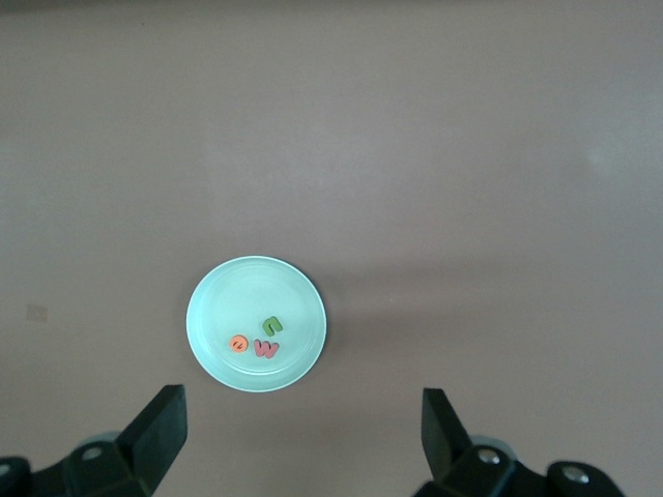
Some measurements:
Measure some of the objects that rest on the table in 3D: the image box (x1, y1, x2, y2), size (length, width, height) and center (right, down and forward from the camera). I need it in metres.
turquoise plate: [186, 256, 326, 392]; [0.193, 0.192, 0.019]; [-0.107, 0.109, 0.581] m

